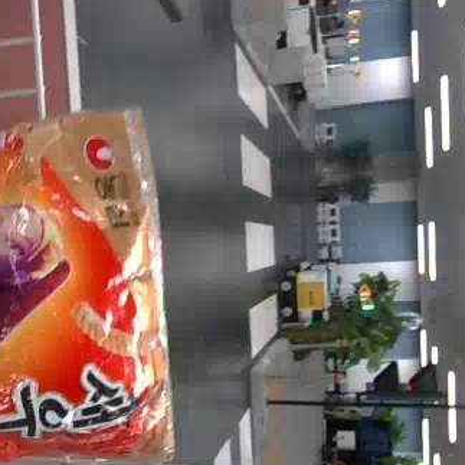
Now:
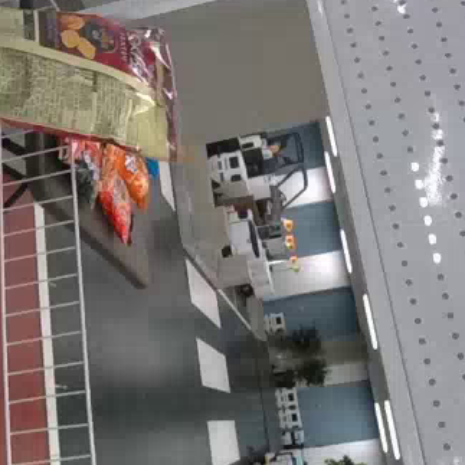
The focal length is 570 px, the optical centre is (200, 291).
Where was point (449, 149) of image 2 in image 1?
out of view
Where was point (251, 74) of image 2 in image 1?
out of view
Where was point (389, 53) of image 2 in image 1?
out of view
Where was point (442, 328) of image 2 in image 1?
out of view
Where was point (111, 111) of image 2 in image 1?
out of view
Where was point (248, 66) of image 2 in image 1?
out of view
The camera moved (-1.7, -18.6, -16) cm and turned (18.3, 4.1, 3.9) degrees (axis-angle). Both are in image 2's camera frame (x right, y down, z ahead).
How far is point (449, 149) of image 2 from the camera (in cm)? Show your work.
Same point in image 1: out of view, so can't triangulate
Estimated depth: about 47.0 cm
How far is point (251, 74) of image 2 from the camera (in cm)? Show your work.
Same point in image 1: out of view, so can't triangulate
Estimated depth: about 211.2 cm
